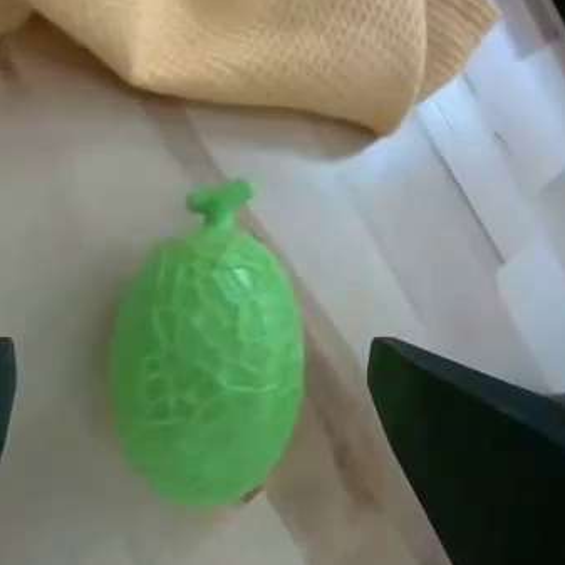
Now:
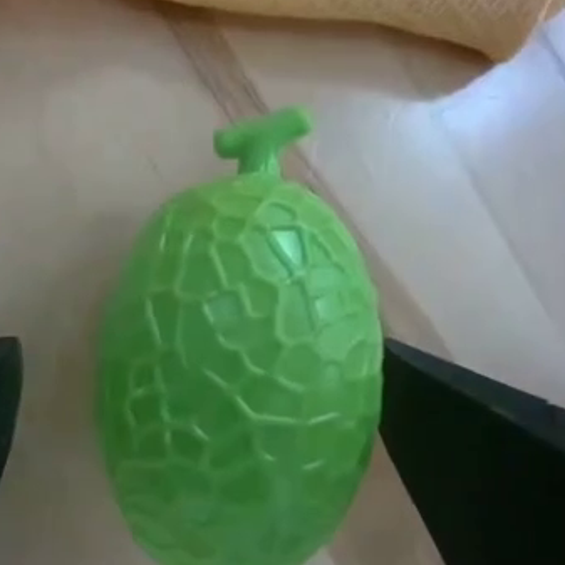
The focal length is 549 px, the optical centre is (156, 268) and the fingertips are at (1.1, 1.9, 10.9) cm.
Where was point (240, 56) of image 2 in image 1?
[199, 130]
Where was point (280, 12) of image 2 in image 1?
[229, 101]
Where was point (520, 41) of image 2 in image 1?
[396, 123]
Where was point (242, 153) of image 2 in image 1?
[207, 211]
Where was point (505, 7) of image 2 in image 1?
[384, 100]
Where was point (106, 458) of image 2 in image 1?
[121, 421]
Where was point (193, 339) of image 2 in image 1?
[186, 341]
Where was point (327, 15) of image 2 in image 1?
[263, 103]
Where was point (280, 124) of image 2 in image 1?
[235, 191]
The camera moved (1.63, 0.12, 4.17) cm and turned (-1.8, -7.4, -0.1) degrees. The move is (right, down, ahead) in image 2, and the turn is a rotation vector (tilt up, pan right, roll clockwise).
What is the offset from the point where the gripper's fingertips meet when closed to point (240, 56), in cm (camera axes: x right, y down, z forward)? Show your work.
In image 1: (199, 130)
Lens distortion: small
Corrected for the turn = (199, 130) rotated by (1.8, 7.4, 0.1) degrees = (272, 109)
Shift in y = 109 − 56 = 53 px
Pixels from centre = 109 − 268 = -159 px
Depth = (focal length × move down − pixels from centre × move ahead) / shift = (549 × 0.12 − (-159) × 4.17) / 53 = (65.88 − (-663.03)) / 53 = 728.91 / 53 = 13.8 cm
Right of the camera = (x − centre x) × depth / focal length = (240 − 156) × 13.8 / 549 = 2.1 cm
Down from the camera = (y − centre y) × depth / focal length = (56 − 268) × 13.8 / 549 = -5.3 cm
Offset = (right, down, depth) − fingertips = (2.1, -5.3, 13.8) − (1.1, 1.9, 10.9) = (1.0, -7.2, 2.9) cm
Between the fingers? no
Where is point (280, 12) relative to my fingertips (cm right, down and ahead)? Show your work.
In image 1: (229, 101)
Lens distortion: small
Corrected for the turn = (229, 101) rotated by (1.8, 7.4, 0.1) degrees = (304, 77)
Shift in y = 77 − 12 = 65 px
Pixels from centre = 77 − 268 = -191 px
Depth = (focal length × move down − pixels from centre × move ahead) / shift = (549 × 0.12 − (-191) × 4.17) / 65 = (65.88 − (-796.47)) / 65 = 862.35 / 65 = 13.3 cm
Right of the camera = (x − centre x) × depth / focal length = (280 − 156) × 13.3 / 549 = 3.0 cm
Down from the camera = (y − centre y) × depth / focal length = (12 − 268) × 13.3 / 549 = -6.2 cm
Offset = (right, down, depth) − fingertips = (3.0, -6.2, 13.3) − (1.1, 1.9, 10.9) = (1.9, -8.1, 2.4) cm
Between the fingers? no
